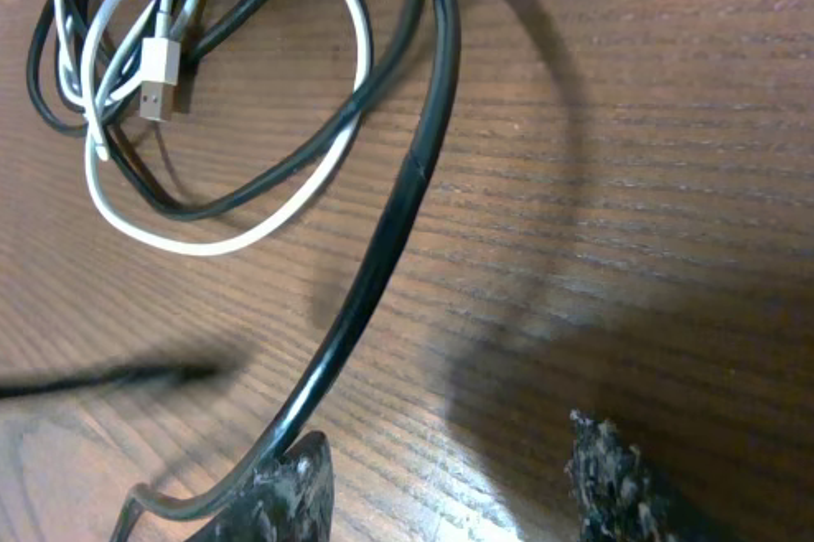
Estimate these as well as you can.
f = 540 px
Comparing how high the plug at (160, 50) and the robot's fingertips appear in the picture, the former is higher.
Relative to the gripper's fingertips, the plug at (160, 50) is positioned 0.093 metres to the left, 0.071 metres up and 0.119 metres forward.
